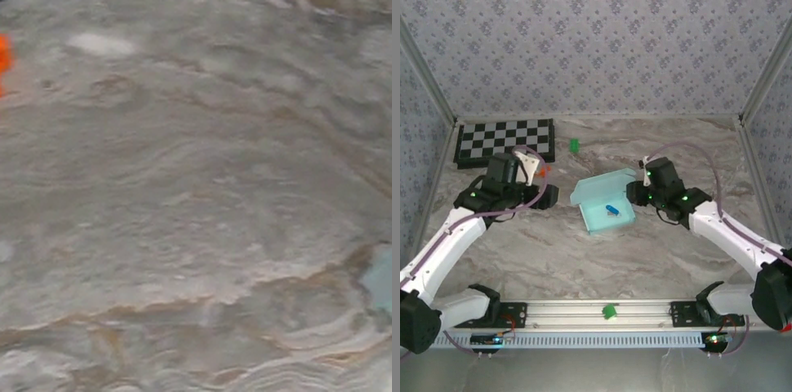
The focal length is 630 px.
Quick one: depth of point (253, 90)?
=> 32.4 centimetres
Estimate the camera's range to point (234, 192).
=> 30.5 centimetres
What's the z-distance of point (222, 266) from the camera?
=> 29.3 centimetres
